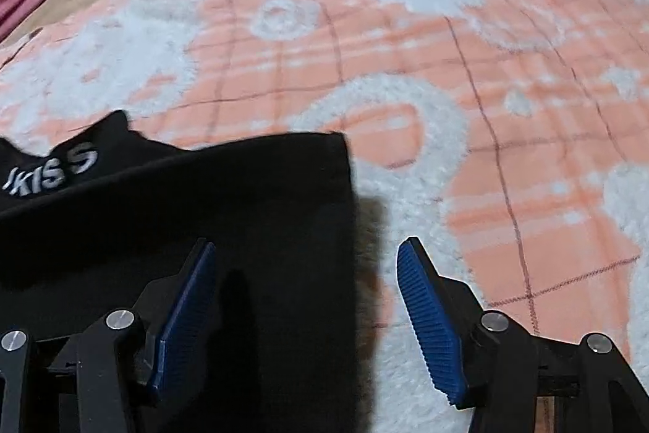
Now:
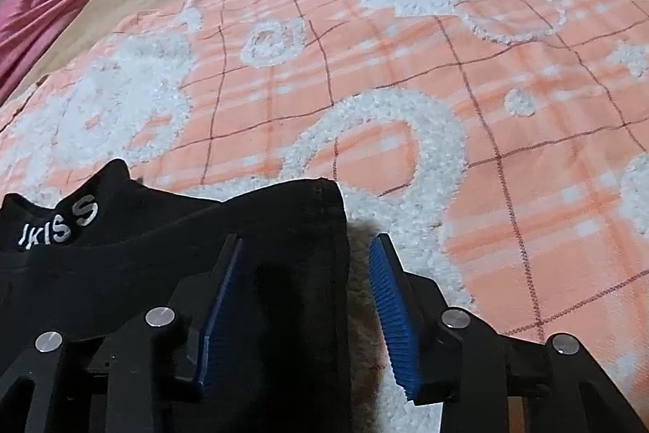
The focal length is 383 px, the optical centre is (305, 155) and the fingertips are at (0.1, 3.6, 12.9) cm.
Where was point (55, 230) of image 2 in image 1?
[47, 175]
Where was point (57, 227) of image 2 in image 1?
[49, 172]
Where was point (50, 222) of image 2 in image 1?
[41, 167]
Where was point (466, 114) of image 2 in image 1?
[469, 106]
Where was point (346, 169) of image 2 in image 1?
[354, 141]
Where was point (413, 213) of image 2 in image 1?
[418, 186]
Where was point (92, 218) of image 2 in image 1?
[87, 166]
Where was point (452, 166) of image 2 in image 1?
[454, 149]
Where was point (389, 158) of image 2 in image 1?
[396, 135]
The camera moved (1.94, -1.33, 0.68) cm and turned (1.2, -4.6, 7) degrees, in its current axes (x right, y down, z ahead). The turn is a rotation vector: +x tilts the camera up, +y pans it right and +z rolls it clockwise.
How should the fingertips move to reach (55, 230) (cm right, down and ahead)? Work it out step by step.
Same point in image 1: (47, 175)
Lens distortion: too large to triangulate
Depth ≈ 20.6 cm
Right of the camera ≈ -16.2 cm
Down from the camera ≈ 4.9 cm
From the fingertips = (right, down, depth) - fingertips = (-16.2, 4.9, 20.6) - (0.1, 3.6, 12.9) = (-16.3, 1.3, 7.7) cm
Would the fingertips close on that exact spot? no
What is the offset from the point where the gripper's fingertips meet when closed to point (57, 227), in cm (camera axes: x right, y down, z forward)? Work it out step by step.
Same point in image 1: (49, 172)
Lens distortion: too large to triangulate
Depth ≈ 20.6 cm
Right of the camera ≈ -16.0 cm
Down from the camera ≈ 4.7 cm
From the fingertips = (right, down, depth) - fingertips = (-16.0, 4.7, 20.6) - (0.1, 3.6, 12.9) = (-16.1, 1.1, 7.7) cm
Would the fingertips close on that exact spot? no
